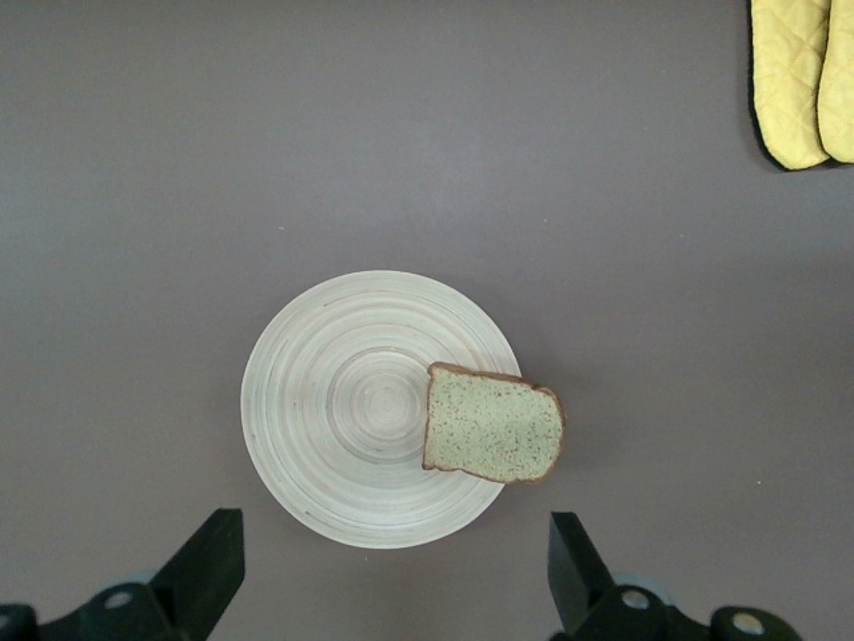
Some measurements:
How far is the plate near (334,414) displaced sideways from the gripper fingers? Use centimeters. Use a full sentence. In the left-right direction, the plate is displaced from the claw by 9.7 centimetres left.
remaining gripper advance to the plate? Use centimeters. Use a full sentence. Measured along the approach axis, the fingertips are short of the plate by 39.9 centimetres.
